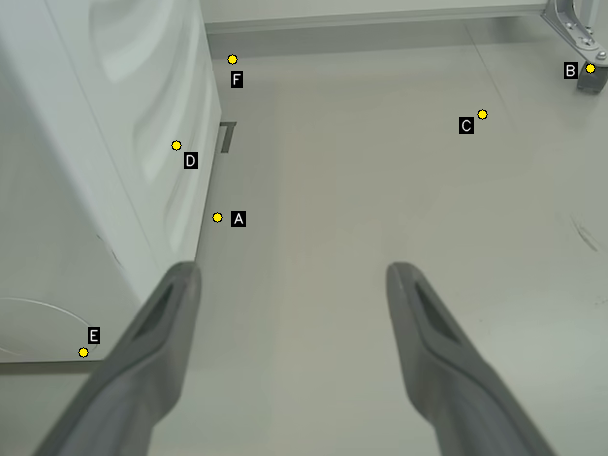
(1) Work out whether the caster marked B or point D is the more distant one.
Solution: It's the caster marked B.
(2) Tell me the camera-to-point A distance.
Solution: I'd say 62.1 centimetres.
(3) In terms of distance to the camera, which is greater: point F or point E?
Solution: point F
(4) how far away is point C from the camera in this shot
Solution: Around 76.5 centimetres.
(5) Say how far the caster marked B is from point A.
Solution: Around 61.6 centimetres.
